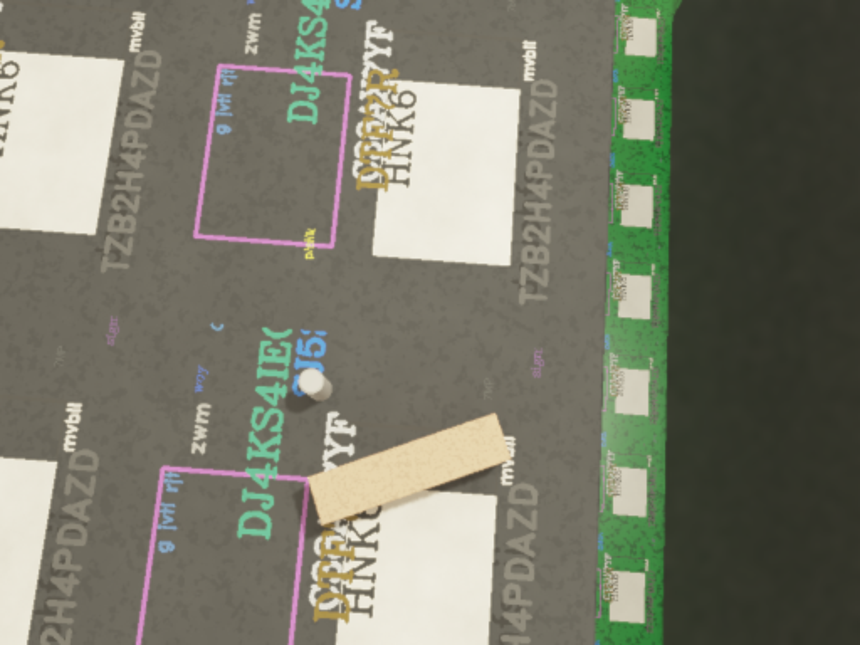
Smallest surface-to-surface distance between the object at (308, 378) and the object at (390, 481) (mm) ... 55 millimeters
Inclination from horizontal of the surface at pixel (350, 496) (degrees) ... 0 deg
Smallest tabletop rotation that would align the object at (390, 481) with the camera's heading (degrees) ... 69 deg
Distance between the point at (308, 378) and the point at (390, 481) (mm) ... 94 millimeters
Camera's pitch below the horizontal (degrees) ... 79 deg
